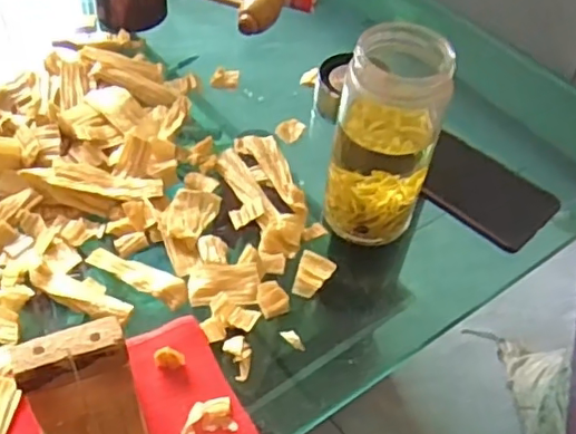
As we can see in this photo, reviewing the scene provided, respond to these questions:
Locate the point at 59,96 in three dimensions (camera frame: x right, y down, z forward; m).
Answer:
(-0.197, -0.104, 0.560)

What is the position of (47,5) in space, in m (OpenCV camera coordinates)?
(-0.431, -0.378, 1.172)

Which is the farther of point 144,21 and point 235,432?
point 144,21

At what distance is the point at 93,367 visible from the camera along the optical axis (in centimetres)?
34.3

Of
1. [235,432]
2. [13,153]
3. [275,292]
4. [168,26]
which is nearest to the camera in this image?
[235,432]

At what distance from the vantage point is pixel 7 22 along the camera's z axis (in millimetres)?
1159

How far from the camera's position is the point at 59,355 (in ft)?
1.104

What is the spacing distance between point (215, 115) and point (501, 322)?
0.543 metres

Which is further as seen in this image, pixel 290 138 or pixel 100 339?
pixel 290 138

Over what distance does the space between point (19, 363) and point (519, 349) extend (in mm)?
788

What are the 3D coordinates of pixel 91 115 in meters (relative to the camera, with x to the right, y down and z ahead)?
(-0.169, -0.087, 0.559)

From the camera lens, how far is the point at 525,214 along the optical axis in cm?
54.6

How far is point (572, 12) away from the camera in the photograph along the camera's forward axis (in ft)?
2.954

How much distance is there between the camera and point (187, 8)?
1065 mm

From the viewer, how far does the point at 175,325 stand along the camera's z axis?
438mm

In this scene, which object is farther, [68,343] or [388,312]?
[388,312]

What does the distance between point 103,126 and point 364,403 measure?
22.49 inches

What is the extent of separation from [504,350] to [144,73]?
65.4 cm

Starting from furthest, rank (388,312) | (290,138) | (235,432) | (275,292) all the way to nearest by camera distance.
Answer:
(388,312), (290,138), (275,292), (235,432)

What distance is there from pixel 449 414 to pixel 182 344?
590 millimetres

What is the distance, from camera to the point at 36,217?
19.22 inches

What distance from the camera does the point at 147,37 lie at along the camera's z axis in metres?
1.068

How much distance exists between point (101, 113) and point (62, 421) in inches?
11.17
